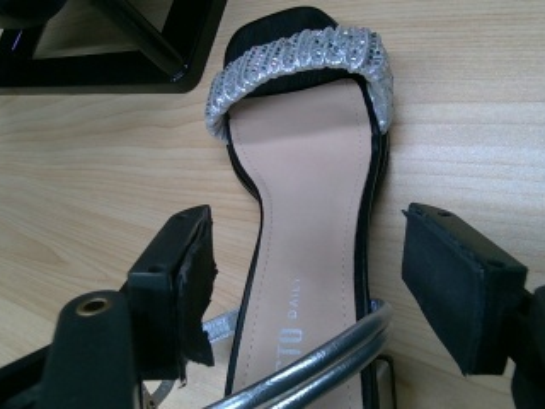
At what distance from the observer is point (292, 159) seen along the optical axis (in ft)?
0.61

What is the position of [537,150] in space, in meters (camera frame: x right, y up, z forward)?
(0.113, 0.023, 0.154)

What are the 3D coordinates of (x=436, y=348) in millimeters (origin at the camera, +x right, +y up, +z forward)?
(67, -59, 149)

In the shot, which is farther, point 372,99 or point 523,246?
point 372,99

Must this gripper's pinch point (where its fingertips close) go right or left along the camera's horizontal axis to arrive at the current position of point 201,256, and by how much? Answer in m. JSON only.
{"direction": "left", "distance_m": 0.027}

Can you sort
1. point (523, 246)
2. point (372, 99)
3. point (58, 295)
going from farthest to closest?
point (58, 295), point (372, 99), point (523, 246)

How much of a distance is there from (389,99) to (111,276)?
19.5cm

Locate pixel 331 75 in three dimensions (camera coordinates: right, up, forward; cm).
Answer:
(3.0, 6.5, 18.7)

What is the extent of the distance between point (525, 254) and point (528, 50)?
9.6 cm

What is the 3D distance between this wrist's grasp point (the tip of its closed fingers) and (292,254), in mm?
42

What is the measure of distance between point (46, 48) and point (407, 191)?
36.8 centimetres

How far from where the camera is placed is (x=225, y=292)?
0.20 metres

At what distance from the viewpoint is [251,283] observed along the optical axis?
0.15 metres

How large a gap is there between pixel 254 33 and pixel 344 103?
3.01 inches

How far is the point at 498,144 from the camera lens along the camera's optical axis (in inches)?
6.37

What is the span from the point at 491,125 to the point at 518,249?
0.188 feet

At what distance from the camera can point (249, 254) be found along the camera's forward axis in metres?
0.20

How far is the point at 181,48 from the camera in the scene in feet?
0.83

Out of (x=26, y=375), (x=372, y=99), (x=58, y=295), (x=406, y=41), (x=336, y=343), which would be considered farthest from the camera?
(x=58, y=295)

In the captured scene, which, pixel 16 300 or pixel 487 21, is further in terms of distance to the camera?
pixel 16 300

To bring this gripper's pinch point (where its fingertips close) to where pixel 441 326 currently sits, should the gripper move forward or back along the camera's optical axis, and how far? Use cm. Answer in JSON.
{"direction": "back", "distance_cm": 2.9}

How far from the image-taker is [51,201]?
0.939 ft

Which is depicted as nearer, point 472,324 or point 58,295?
point 472,324

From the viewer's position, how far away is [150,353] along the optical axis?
0.235ft

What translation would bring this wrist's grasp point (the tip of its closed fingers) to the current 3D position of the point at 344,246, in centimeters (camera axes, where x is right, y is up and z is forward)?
(1.7, -1.0, 3.1)

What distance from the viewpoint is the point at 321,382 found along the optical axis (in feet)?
0.32

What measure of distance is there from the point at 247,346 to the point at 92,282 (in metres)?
0.15
